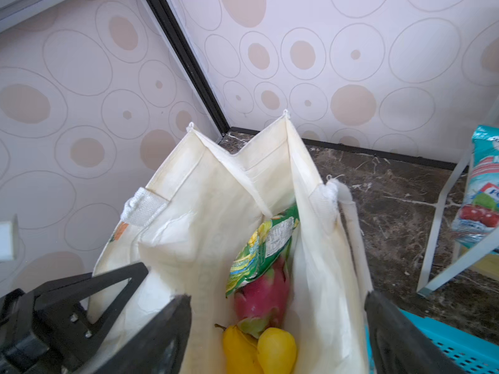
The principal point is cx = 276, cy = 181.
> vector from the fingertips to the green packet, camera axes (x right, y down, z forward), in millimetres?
-14, 36, 239
